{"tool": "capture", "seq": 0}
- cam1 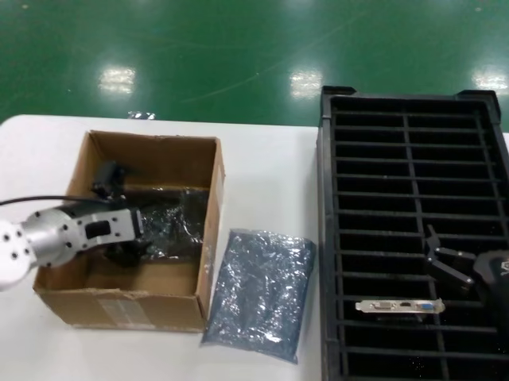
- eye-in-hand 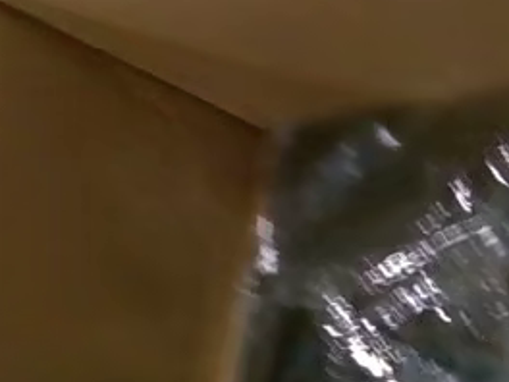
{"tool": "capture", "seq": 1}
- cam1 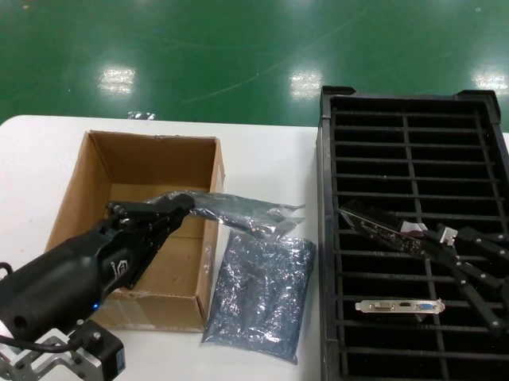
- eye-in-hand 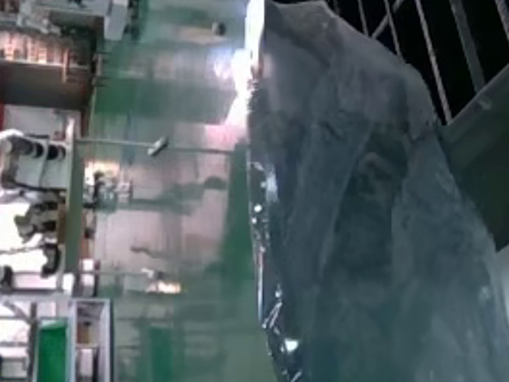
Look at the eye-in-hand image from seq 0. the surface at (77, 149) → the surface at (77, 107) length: 0.6 inches
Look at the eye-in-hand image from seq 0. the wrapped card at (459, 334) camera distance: 10.8 inches
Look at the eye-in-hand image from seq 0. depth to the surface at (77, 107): 10.9 inches
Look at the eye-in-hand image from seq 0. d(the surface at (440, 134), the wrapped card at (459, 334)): 3.0 inches
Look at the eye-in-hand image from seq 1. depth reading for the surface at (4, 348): 256.8 inches
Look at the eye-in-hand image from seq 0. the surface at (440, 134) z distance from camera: 11.5 inches
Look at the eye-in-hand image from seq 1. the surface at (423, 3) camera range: 21.9 inches
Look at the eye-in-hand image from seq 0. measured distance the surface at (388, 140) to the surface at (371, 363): 3.5 inches
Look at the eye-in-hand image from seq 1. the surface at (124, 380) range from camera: 238.4 inches
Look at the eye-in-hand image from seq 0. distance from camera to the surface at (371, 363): 11.5 inches
